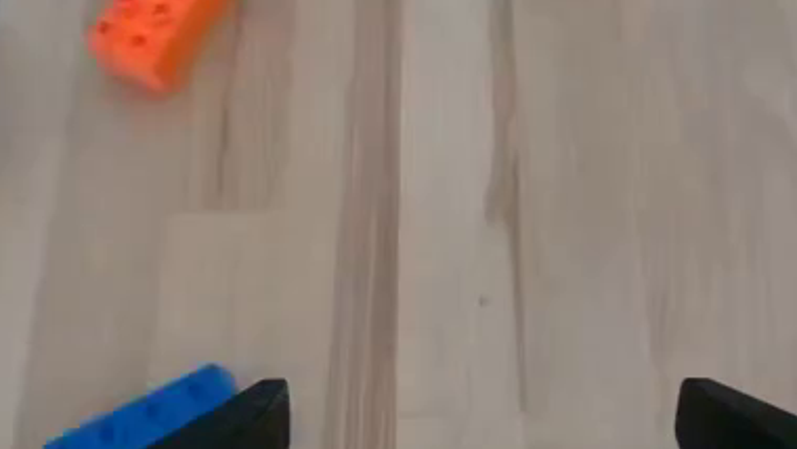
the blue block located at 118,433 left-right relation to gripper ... left
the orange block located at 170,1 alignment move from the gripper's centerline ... left: 0.11 m and up: 0.07 m
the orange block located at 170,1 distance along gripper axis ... 0.20 m
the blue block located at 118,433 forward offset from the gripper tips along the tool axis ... 0.09 m
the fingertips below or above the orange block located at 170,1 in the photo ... below
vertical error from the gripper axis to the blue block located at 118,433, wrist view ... down: 0.07 m
